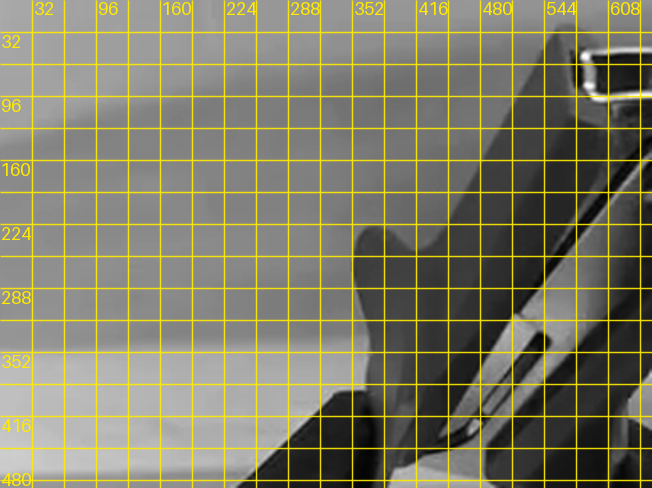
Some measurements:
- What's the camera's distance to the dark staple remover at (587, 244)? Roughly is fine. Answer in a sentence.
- The dark staple remover at (587, 244) is at a depth of 7 centimeters.
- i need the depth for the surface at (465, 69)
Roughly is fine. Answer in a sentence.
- From the viewpoint of this photo, the surface at (465, 69) is 9 centimeters away.
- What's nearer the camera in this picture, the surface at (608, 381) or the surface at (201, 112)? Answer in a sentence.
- Checking the surface at (608, 381) against the surface at (201, 112), the one with less depth is the surface at (608, 381).
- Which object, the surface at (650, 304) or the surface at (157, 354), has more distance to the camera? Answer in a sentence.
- Given the surface at (650, 304) and the surface at (157, 354), the farther one from the lens is the surface at (157, 354).
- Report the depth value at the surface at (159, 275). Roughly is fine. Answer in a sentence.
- The camera is separated from the surface at (159, 275) by 12 centimeters.
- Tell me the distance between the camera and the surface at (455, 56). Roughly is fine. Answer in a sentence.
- The camera sees the surface at (455, 56) at a depth of 9 centimeters.
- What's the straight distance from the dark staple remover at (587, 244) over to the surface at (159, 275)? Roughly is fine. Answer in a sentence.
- The straight-line distance between the dark staple remover at (587, 244) and the surface at (159, 275) is 7 centimeters.
